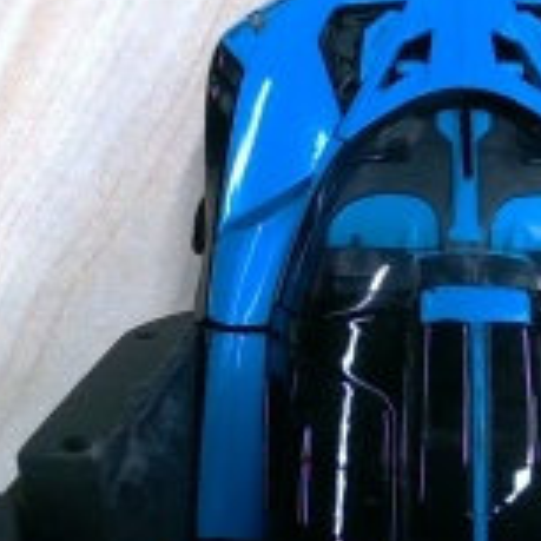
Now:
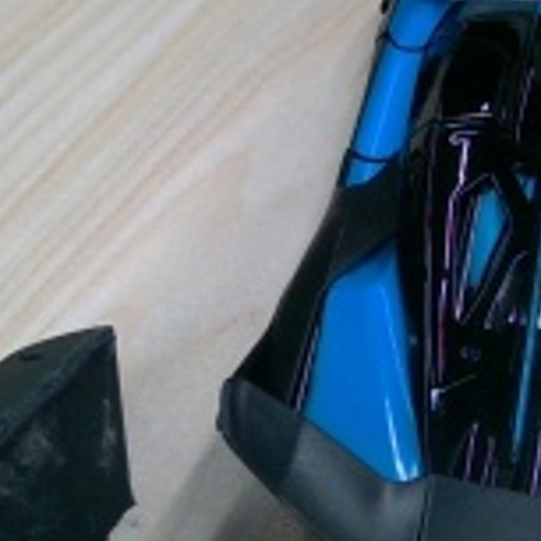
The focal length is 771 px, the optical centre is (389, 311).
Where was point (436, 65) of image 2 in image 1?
[289, 388]
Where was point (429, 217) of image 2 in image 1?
out of view
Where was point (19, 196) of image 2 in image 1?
out of view
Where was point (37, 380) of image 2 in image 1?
on the gripper
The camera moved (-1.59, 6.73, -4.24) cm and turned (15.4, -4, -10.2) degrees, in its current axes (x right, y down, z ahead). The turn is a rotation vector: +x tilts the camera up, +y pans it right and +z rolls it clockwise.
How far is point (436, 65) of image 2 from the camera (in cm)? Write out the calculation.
Match in image 1: (289, 388)
Lens distortion: small
Corrected for the turn = (289, 388) rotated by (-15.4, 4, 10.2) degrees = (307, 590)
Parallax in y = 590 − 65 = 525 px
Pixels from centre = 590 − 311 = 279 px
Depth = (focal length × move down − pixels from centre × move ahead) / parallax = (771 × 6.73 − 279 × (-4.24)) / 525 = (5188.83 − (-1182.96)) / 525 = 6371.79 / 525 = 12.1 cm
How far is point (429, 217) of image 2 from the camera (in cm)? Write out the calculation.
Match in image 1: out of view, so can't triangulate
Estimated depth ≈ 10.6 cm
